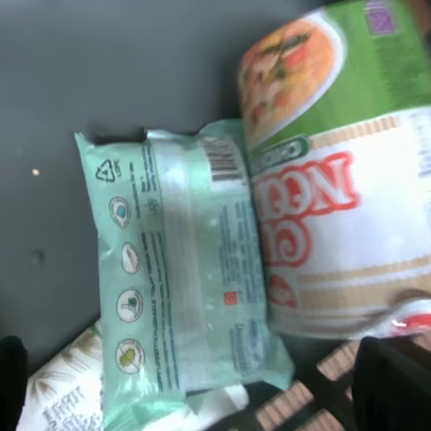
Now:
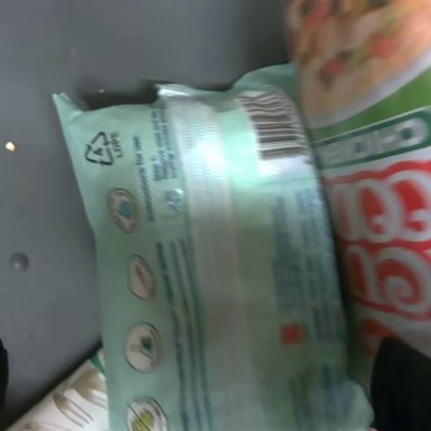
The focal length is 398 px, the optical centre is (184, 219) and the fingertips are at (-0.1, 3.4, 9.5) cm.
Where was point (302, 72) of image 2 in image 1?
[243, 114]
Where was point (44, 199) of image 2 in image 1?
[59, 210]
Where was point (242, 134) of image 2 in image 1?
[201, 165]
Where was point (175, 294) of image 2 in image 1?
[153, 267]
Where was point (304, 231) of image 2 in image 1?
[240, 228]
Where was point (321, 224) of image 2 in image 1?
[251, 224]
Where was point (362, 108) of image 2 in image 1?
[270, 135]
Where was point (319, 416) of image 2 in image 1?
[249, 356]
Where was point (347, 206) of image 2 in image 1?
[262, 198]
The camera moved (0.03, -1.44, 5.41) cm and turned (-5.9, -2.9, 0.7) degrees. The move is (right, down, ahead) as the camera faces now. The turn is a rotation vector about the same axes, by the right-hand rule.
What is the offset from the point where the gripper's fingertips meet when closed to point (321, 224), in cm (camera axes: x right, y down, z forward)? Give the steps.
Match in image 1: (251, 224)
Lens distortion: small
Corrected for the turn = (251, 224) rotated by (5.9, 2.9, -0.7) degrees = (272, 182)
Disparity in x = 272 - 321 = -49 px
Pixels from centre = 272 - 184 = 88 px
Depth = (focal length * move right - pixels from centre * move ahead) / disparity = (398 * 0.03 - 88 * 5.41) / (-49) = (11.94 - 476.08) / (-49) = -464.14 / (-49) = 9.5 cm
Right of the camera = (x - centre x) * depth / focal length = (321 - 184) * 9.5 / 398 = 3.3 cm
Down from the camera = (y - centre y) * depth / focal length = (224 - 219) * 9.5 / 398 = 0.1 cm
Offset = (right, down, depth) - fingertips = (3.3, 0.1, 9.5) - (-0.1, 3.4, 9.5) = (3.4, -3.3, 0.0) cm
Between the fingers? no
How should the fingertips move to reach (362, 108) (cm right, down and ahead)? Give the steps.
Match in image 1: (270, 135)
Lens distortion: small
Corrected for the turn = (270, 135) rotated by (5.9, 2.9, -0.7) degrees = (293, 88)
Disparity in x = 293 - 362 = -69 px
Pixels from centre = 293 - 184 = 109 px
Depth = (focal length * move right - pixels from centre * move ahead) / disparity = (398 * 0.03 - 109 * 5.41) / (-69) = (11.94 - 589.69) / (-69) = -577.75 / (-69) = 8.4 cm
Right of the camera = (x - centre x) * depth / focal length = (362 - 184) * 8.4 / 398 = 3.8 cm
Down from the camera = (y - centre y) * depth / focal length = (108 - 219) * 8.4 / 398 = -2.3 cm
Offset = (right, down, depth) - fingertips = (3.8, -2.3, 8.4) - (-0.1, 3.4, 9.5) = (3.9, -5.7, -1.1) cm
Between the fingers? no
